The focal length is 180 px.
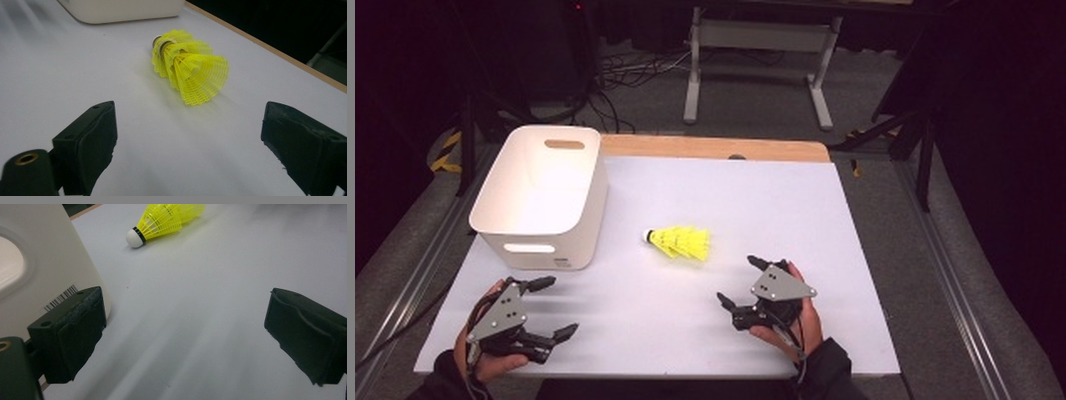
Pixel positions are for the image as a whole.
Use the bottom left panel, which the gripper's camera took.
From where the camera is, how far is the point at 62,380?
0.221 ft

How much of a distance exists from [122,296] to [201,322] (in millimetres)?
99

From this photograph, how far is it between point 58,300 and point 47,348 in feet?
0.245

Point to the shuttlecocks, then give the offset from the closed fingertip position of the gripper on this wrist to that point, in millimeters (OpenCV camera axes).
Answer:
(163, 222), offset (-24, -123, 157)

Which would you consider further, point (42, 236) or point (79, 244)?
point (79, 244)

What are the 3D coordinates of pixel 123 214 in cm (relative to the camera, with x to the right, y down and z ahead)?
(-11.1, -19.3, 39.1)

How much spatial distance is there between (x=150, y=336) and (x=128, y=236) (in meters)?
0.173

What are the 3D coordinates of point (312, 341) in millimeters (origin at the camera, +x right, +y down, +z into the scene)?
(52, 15, 65)

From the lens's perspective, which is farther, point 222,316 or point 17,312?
point 222,316

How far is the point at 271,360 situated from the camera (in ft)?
0.438

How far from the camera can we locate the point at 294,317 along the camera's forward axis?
0.073m

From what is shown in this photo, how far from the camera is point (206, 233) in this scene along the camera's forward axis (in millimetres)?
279

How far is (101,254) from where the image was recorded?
284 mm

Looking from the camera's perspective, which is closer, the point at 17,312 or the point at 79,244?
the point at 17,312

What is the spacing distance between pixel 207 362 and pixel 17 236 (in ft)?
0.483

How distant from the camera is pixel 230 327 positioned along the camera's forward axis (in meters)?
0.159

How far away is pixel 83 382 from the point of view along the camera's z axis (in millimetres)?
143

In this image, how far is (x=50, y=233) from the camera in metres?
0.114
